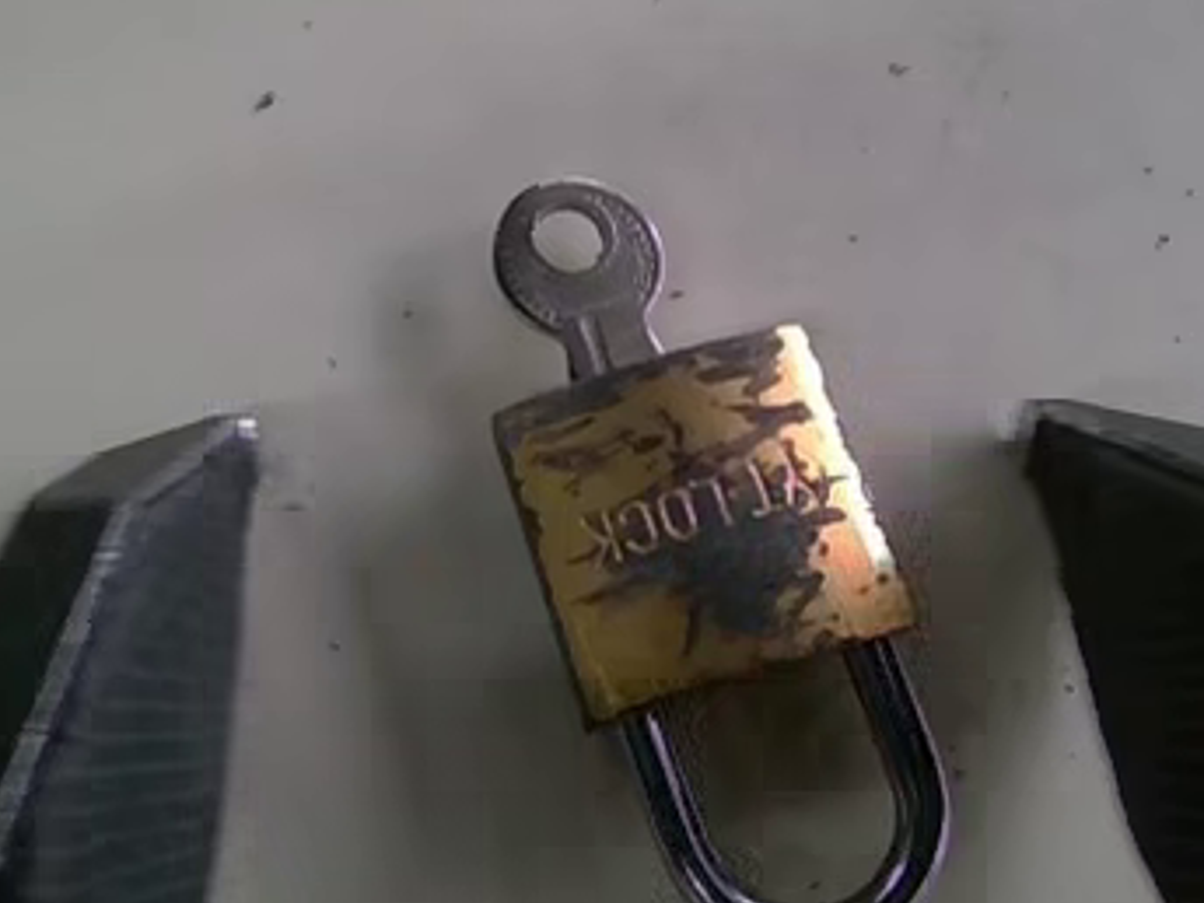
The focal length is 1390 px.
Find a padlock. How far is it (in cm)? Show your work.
Position in the image: (705, 537)
Edges: (554, 615), (871, 503)
Size in the image = sqrt((871 - 554)**2 + (615 - 503)**2) = 336 px
Actual size ~ 2.2 cm
Distance = focal length * actual size / size in the image = 1390 * 2.2 / 336 = 9.1 cm
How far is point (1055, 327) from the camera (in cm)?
10.9
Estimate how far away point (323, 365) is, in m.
0.109
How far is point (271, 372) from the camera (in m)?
0.109
